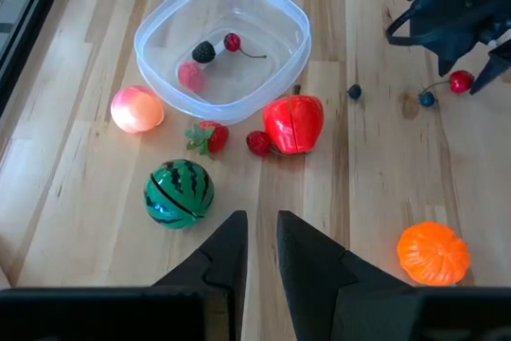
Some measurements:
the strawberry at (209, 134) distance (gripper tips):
21 cm.
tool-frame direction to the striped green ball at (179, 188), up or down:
Down.
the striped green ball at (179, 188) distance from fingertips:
15 cm.
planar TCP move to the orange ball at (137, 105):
Left by 11 cm, up by 1 cm.
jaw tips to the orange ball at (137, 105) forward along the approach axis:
22 cm.
